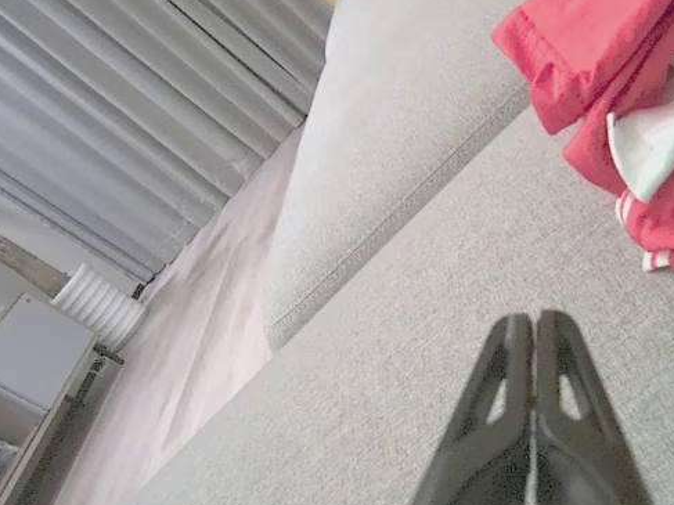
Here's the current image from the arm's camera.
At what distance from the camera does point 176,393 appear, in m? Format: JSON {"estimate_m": 2.21}
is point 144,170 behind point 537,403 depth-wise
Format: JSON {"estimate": true}
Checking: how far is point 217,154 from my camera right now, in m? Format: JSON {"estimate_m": 3.96}
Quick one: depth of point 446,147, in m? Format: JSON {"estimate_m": 0.59}
